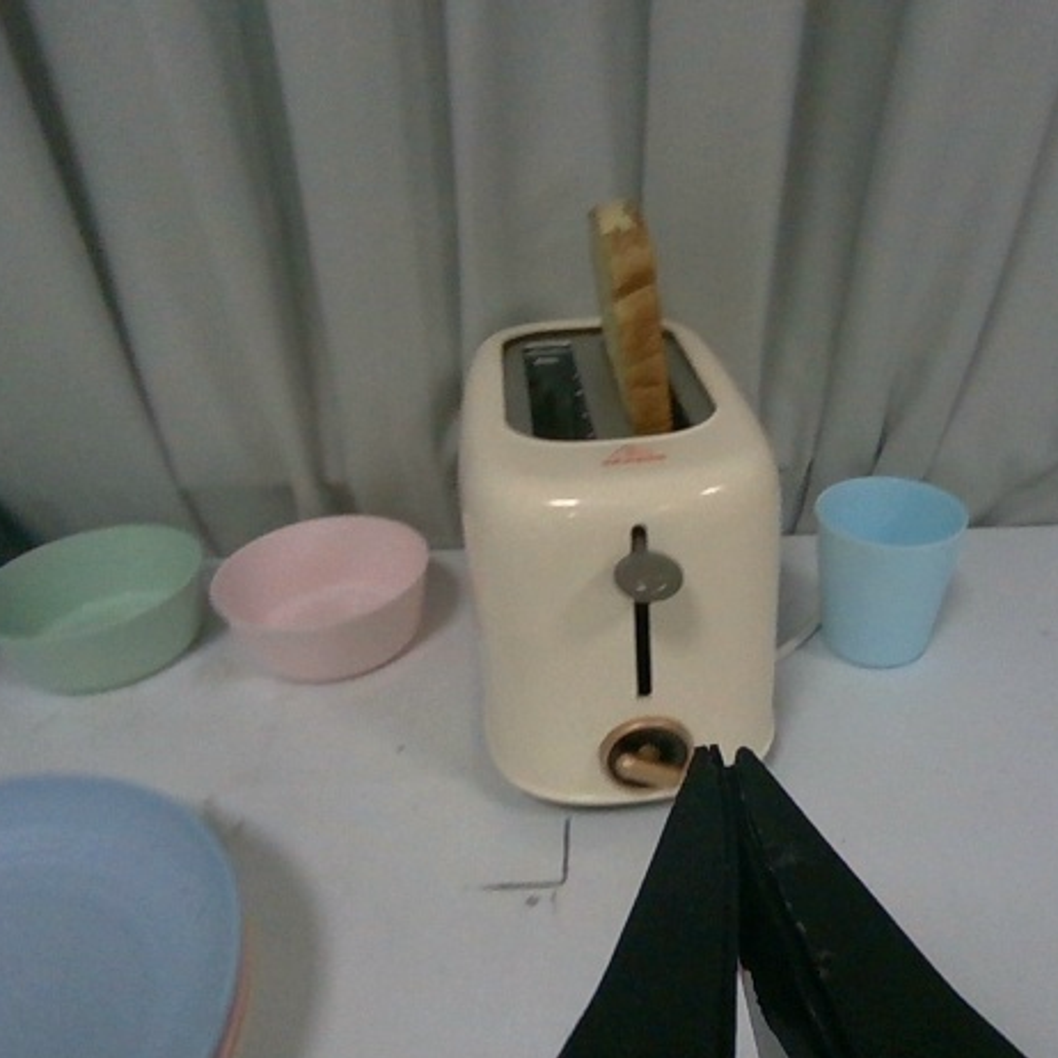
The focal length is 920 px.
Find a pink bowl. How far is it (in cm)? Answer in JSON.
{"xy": [319, 596], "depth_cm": 55.0}
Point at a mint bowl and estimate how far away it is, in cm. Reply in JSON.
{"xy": [49, 617], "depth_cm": 52.8}
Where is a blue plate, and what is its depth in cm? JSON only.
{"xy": [58, 914], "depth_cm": 35.8}
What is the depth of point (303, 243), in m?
0.479
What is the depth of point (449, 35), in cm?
41.6
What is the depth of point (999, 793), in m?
0.413
